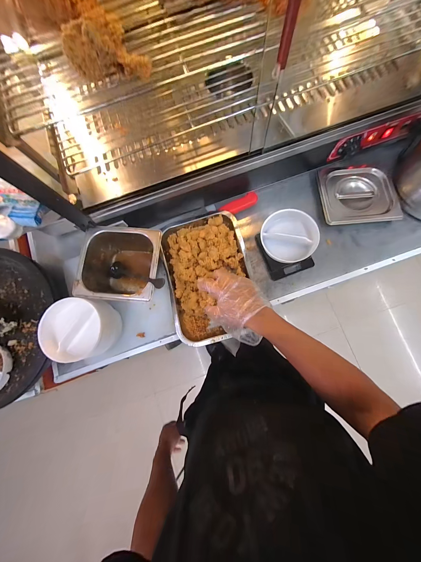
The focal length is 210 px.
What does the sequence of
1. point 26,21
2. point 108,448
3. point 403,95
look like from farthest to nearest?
point 108,448, point 403,95, point 26,21

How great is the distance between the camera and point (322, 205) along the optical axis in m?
0.53

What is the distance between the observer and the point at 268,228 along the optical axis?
0.52m

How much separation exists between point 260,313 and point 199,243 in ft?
0.79

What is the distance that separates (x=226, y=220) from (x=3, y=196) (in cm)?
47.9

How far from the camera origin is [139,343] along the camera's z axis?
1.726ft

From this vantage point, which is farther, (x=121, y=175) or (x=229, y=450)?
(x=121, y=175)

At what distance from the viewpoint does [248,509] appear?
0.20 meters

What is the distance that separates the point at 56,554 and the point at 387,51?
9.470 ft

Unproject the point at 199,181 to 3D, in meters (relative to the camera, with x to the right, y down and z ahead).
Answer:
(-0.027, -0.238, 0.514)

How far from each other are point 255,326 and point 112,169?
18.24 inches

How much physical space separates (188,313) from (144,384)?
1.96 metres

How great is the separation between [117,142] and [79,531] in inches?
95.69

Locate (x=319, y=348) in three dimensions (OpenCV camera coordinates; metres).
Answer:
(0.176, 0.109, 0.347)

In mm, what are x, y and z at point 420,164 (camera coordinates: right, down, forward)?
(460, -254, 469)

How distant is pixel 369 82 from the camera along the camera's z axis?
486 mm

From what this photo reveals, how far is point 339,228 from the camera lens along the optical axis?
527mm

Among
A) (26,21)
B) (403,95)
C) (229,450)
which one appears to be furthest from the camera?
(403,95)

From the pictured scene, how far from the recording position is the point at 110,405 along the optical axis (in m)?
1.95

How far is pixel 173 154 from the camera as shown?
19.11 inches

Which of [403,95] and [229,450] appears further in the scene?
[403,95]

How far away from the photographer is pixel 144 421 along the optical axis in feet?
6.58

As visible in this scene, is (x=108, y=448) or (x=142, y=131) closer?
(x=142, y=131)
